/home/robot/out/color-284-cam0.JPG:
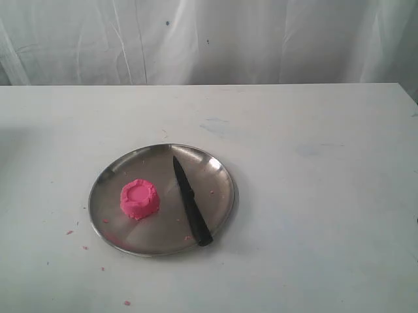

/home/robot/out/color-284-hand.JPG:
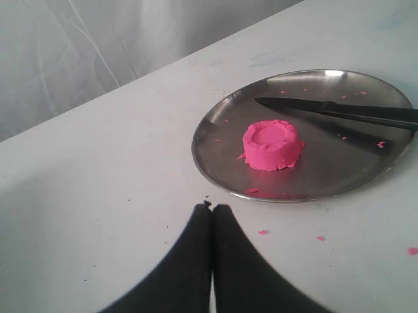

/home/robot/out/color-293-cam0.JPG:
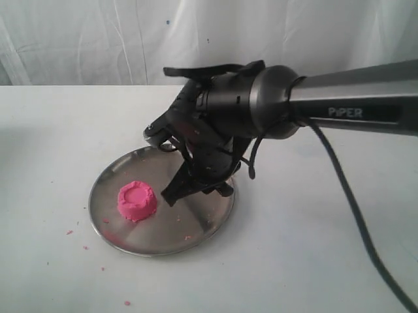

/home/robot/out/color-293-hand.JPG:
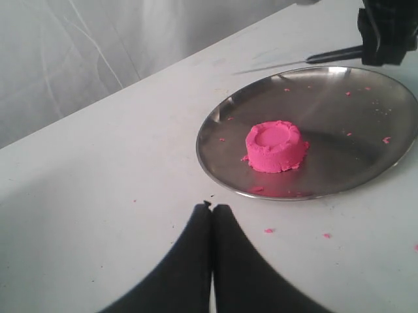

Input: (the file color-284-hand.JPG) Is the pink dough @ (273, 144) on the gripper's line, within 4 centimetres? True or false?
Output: false
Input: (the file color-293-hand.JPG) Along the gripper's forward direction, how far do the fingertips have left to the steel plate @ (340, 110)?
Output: 29.4 centimetres
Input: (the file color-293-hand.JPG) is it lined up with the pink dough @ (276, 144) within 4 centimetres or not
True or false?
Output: false
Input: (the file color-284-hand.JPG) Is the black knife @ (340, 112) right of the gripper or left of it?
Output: right
